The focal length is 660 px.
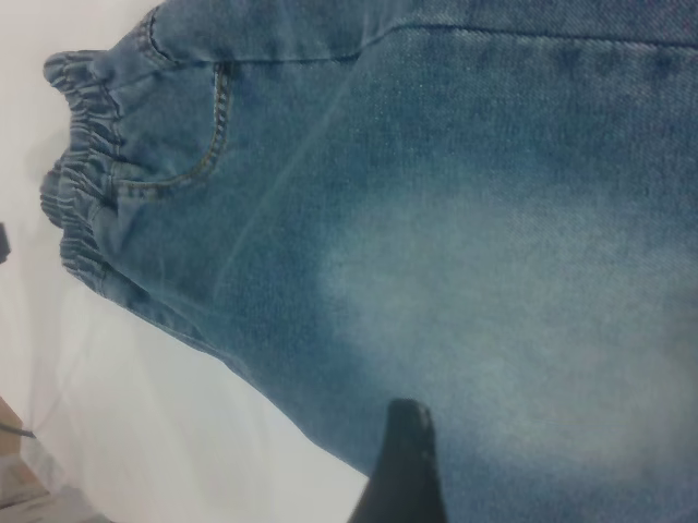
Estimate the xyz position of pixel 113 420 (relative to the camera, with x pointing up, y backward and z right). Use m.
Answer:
(-0.115, -0.505, -0.173)

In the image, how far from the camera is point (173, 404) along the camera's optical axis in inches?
17.73

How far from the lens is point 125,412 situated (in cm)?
49.2

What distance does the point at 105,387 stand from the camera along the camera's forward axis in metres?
0.510

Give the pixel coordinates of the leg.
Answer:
(513, 316)

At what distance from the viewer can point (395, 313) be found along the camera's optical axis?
10.20 inches

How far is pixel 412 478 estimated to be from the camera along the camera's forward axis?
0.095 m

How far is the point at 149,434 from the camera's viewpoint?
47.4 cm

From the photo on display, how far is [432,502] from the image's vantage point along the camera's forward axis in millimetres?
90

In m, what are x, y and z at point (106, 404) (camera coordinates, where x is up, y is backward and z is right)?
(-0.105, -0.511, -0.181)

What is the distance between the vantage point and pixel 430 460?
10.2cm
